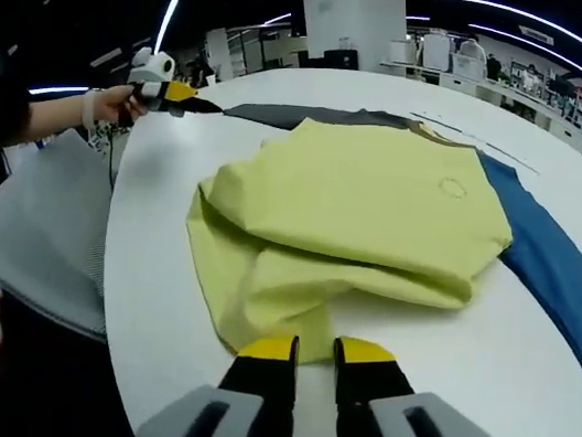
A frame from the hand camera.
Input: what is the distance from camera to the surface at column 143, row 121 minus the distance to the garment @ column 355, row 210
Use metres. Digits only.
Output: 0.669
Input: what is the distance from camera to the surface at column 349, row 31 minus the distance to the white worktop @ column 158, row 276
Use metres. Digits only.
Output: 1.818
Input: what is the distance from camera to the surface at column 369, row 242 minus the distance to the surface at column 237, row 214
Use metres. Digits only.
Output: -0.028
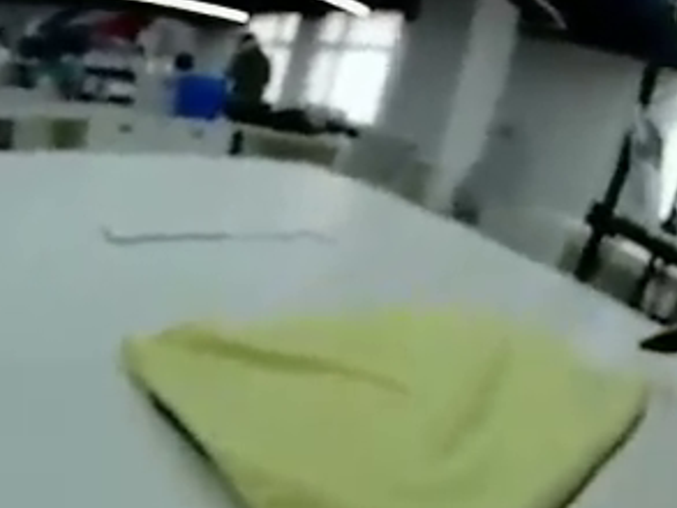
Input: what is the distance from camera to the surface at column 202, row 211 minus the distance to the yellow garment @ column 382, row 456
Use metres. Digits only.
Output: 0.381
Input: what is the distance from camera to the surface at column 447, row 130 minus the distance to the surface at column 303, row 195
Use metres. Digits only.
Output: 3.297
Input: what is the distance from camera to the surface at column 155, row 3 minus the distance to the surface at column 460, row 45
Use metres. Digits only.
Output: 1.554
